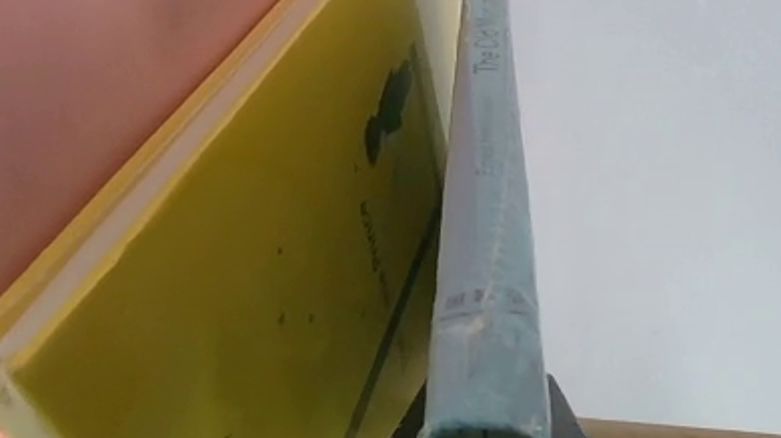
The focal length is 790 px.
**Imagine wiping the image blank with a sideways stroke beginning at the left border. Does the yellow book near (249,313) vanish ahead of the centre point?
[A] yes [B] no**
A

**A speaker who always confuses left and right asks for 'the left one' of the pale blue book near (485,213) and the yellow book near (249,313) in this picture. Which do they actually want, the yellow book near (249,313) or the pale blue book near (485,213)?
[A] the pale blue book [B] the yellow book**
A

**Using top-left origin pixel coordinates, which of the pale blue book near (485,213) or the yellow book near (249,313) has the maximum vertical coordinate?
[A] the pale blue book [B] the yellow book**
B

